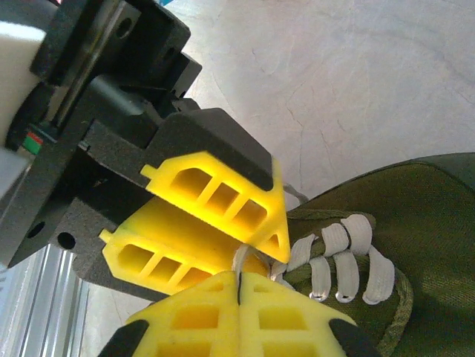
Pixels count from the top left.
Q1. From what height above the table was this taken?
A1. about 20.4 cm

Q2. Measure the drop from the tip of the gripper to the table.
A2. about 11.4 cm

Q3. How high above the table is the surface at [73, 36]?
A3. about 18.0 cm

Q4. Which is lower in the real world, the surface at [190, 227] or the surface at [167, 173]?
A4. the surface at [190, 227]

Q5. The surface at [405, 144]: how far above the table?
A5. about 0.0 cm

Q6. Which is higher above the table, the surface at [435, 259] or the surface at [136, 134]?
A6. the surface at [136, 134]

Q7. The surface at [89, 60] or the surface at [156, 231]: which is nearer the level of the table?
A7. the surface at [156, 231]

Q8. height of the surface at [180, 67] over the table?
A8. about 14.2 cm

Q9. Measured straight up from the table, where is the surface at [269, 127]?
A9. about 0.0 cm

